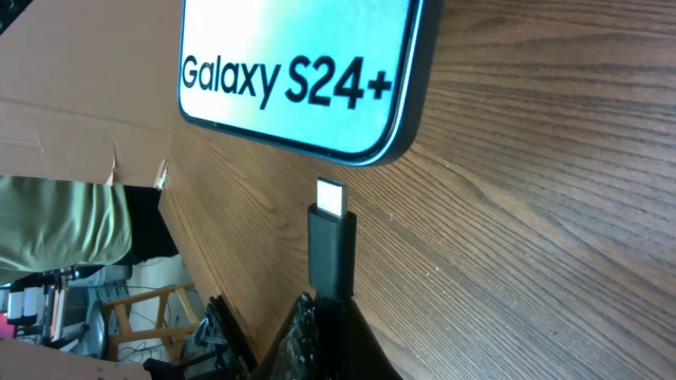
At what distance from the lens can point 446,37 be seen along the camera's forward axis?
301mm

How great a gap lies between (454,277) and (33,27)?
28.88 inches

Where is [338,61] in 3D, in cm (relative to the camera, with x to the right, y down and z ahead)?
(0.1, -2.3, 6.1)

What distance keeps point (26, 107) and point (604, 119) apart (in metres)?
0.81

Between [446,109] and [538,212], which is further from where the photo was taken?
[446,109]

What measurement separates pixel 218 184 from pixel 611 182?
0.54m

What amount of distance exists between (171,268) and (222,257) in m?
2.16

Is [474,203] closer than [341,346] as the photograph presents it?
No

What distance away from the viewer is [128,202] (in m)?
0.85

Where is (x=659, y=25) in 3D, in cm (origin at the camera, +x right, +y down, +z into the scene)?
(19.1, -9.6, 20.1)

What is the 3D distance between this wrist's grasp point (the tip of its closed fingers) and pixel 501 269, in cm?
20.2

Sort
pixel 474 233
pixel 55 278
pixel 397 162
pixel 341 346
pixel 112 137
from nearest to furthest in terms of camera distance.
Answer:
pixel 341 346, pixel 474 233, pixel 397 162, pixel 112 137, pixel 55 278

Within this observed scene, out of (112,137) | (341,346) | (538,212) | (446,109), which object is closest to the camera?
(341,346)

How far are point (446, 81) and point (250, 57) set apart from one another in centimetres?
25.8

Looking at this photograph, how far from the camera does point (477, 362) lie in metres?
0.26

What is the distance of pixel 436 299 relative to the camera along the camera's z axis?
0.945 ft

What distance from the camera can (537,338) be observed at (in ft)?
0.76

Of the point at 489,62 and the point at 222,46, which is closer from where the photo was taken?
the point at 222,46

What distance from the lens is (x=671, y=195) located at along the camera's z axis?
0.628 feet

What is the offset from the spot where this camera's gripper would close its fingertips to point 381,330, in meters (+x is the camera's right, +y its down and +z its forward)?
(0.045, 0.101, 0.232)

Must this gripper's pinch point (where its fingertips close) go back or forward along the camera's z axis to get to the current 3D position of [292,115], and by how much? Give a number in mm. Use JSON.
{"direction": "back", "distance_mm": 26}

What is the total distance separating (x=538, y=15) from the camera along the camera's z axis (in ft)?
0.81

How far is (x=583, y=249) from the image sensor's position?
218 millimetres

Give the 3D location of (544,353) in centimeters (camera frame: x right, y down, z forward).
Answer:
(14.1, 11.1, 22.9)

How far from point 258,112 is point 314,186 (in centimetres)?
33.7

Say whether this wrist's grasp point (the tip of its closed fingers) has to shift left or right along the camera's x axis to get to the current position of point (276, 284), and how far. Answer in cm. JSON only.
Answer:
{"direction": "left", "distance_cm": 7.8}

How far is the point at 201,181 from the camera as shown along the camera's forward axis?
65.3cm
